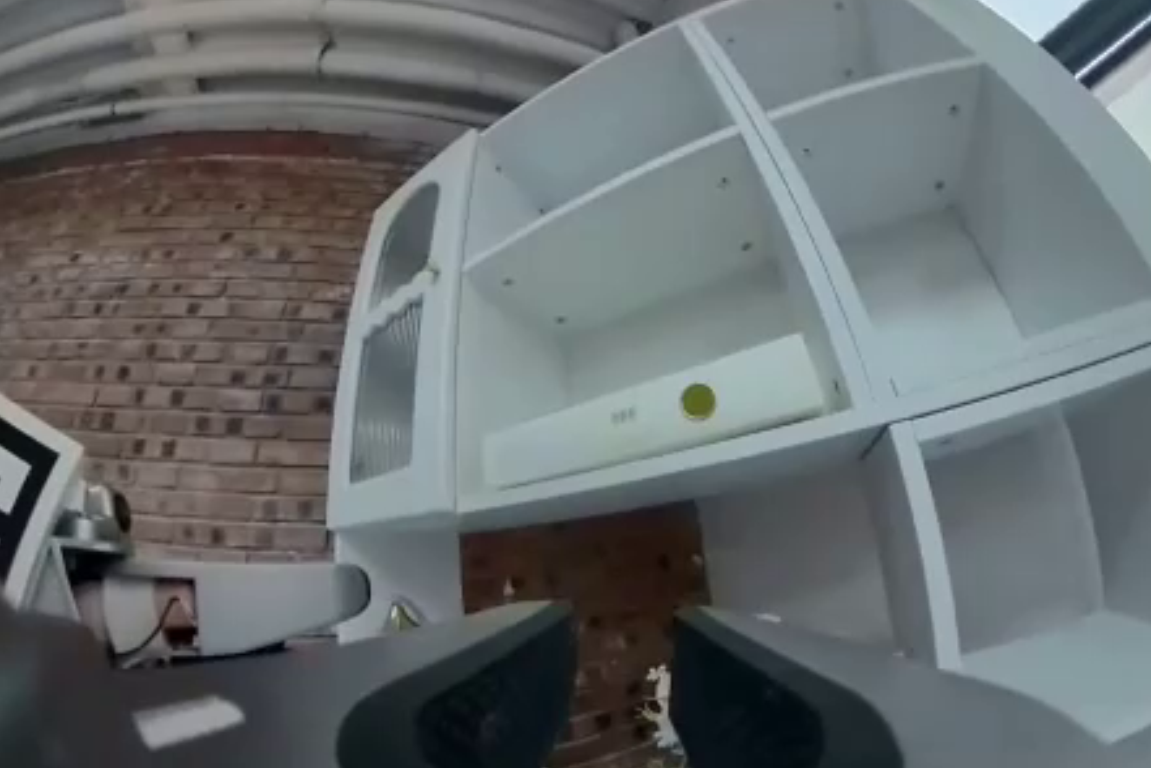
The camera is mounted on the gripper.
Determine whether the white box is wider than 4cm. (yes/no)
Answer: Yes.
